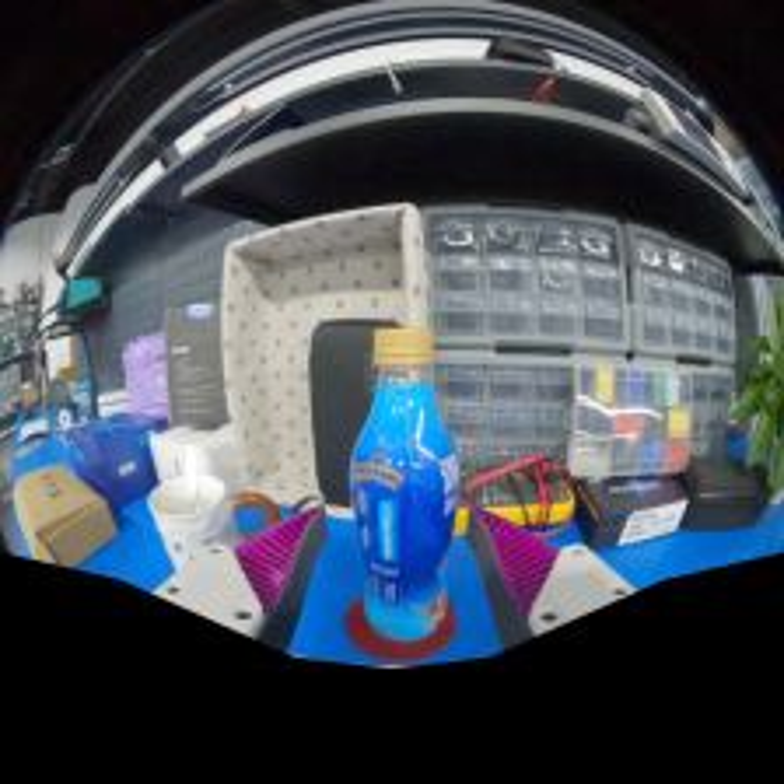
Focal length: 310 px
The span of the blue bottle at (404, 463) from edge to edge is 54 mm.
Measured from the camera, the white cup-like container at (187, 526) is 180 mm away.
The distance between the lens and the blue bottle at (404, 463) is 141 mm.
